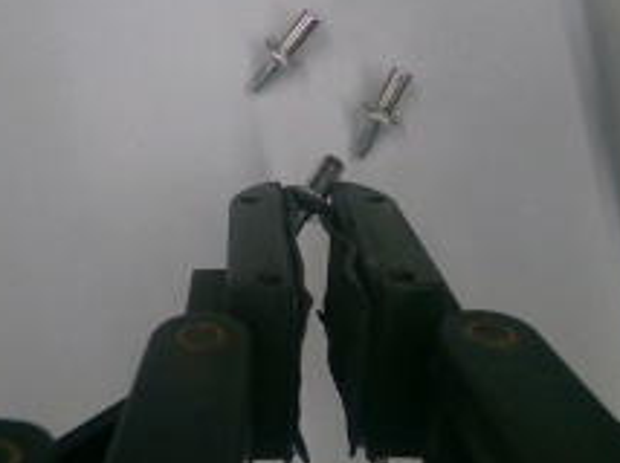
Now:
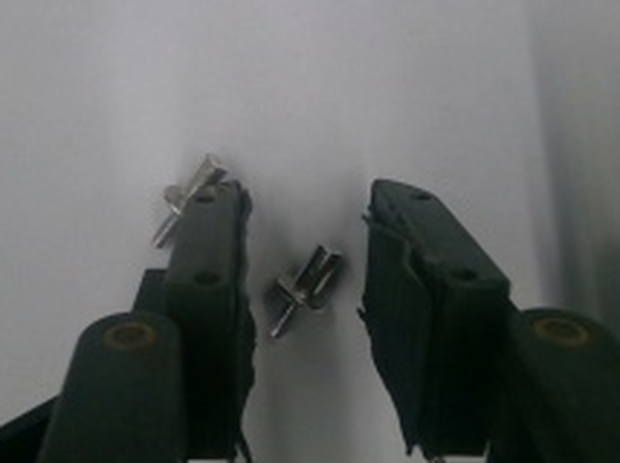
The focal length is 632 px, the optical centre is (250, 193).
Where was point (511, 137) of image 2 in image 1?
out of view
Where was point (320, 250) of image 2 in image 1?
[394, 71]
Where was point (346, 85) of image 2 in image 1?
out of view
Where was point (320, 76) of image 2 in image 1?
out of view
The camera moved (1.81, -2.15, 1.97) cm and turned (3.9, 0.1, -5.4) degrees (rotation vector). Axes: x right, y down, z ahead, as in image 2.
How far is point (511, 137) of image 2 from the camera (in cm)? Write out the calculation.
Same point in image 1: out of view, so can't triangulate
Depth ~ 11.1 cm
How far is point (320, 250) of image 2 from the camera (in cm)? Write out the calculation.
Same point in image 1: (394, 71)
Lens distortion: small
Corrected for the turn = (394, 71) rotated by (-3.9, -0.1, 5.4) degrees = (400, 129)
Shift in y = 129 - 250 = -121 px
Pixels from centre = 129 - 193 = -64 px
Depth = (focal length * move down - pixels from centre * move ahead) / shift = (632 * (-2.15) - (-64) * 1.97) / (-121) = (-1358.8 - (-126.08)) / (-121) = -1232.72 / (-121) = 10.2 cm
